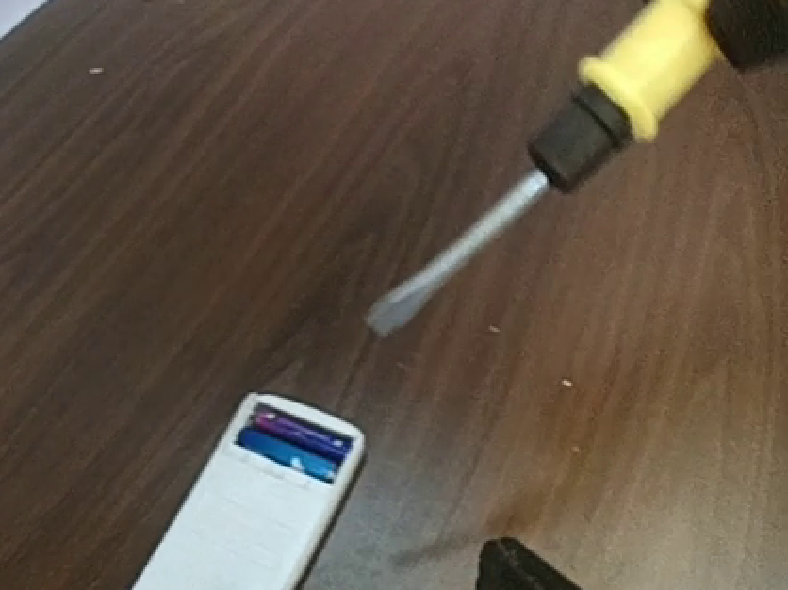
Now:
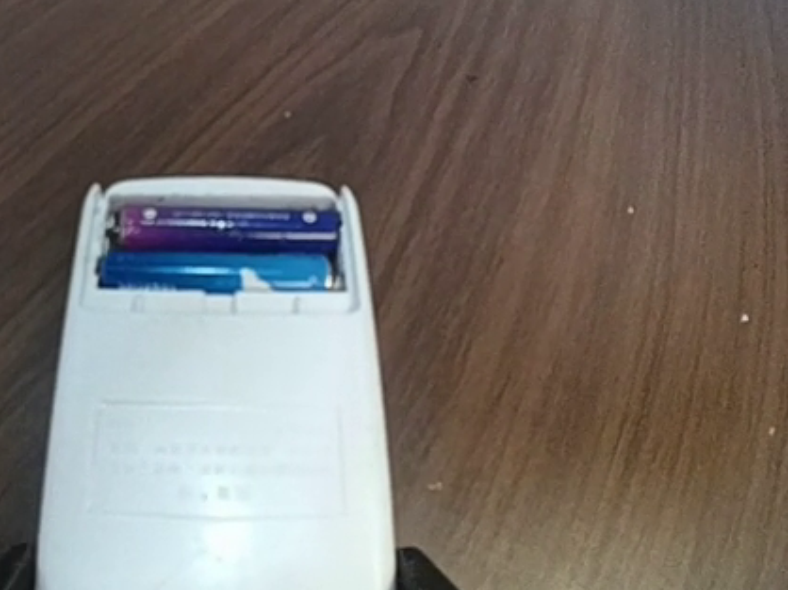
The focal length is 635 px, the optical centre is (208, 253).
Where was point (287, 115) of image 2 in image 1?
[296, 308]
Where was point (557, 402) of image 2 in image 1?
[427, 445]
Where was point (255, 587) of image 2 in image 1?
[271, 524]
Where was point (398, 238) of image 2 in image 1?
[350, 370]
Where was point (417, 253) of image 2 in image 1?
[359, 377]
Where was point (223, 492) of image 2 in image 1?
[259, 491]
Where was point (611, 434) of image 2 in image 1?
[458, 459]
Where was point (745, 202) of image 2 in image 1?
[588, 305]
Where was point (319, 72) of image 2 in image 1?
[314, 276]
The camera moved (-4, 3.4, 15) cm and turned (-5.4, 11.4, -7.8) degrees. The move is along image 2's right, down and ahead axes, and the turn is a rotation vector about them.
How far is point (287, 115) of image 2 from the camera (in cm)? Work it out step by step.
Same point in image 1: (296, 308)
Lens distortion: small
With the camera's turn undone = (296, 308) rotated by (5.4, -11.4, 7.8) degrees = (165, 251)
Disparity in y = 251 - 115 = 136 px
Pixels from centre = 251 - 253 = -2 px
Depth = (focal length * move down - pixels from centre * move ahead) / disparity = (635 * 3.4 - (-2) * 15) / 136 = (2159 - (-30)) / 136 = 2189 / 136 = 16.1 cm
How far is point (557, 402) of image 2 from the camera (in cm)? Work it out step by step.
Same point in image 1: (427, 445)
Lens distortion: too large to triangulate
Estimated depth ≈ 11.3 cm
